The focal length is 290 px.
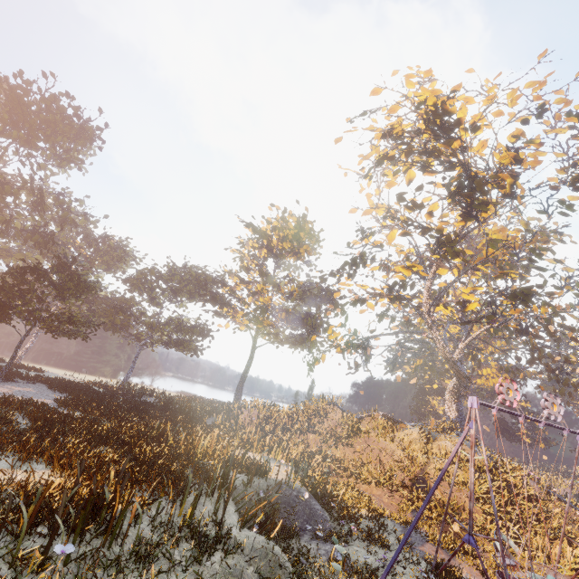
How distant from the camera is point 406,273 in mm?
19578

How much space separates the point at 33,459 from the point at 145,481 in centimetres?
313

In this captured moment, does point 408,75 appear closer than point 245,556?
No

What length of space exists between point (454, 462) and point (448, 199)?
17430 mm

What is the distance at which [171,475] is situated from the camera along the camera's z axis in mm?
9719

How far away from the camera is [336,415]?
1005 inches

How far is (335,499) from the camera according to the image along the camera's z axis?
13.8 m

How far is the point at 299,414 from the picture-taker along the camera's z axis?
2681 cm

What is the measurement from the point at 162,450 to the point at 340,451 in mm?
14775

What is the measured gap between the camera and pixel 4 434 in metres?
9.41

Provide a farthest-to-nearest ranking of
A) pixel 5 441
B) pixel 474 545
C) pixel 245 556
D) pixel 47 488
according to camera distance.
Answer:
1. pixel 474 545
2. pixel 5 441
3. pixel 245 556
4. pixel 47 488

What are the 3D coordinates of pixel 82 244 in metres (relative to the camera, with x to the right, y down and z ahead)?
(-25.57, -5.54, 35.81)

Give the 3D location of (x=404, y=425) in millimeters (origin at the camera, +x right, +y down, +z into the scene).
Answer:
(5977, 7055, 15000)

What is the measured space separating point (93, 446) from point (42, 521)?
4620mm

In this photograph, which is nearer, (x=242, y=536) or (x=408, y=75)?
(x=242, y=536)

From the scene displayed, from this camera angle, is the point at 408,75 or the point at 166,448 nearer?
the point at 166,448

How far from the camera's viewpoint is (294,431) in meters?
22.6

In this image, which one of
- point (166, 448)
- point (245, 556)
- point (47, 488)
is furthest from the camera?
point (166, 448)

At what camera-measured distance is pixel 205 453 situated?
1315 centimetres

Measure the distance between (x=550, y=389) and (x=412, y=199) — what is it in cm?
7828

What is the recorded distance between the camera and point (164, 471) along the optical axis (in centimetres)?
1001

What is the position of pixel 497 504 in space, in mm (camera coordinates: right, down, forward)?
(11845, 12258, 16516)

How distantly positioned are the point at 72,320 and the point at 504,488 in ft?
96.0
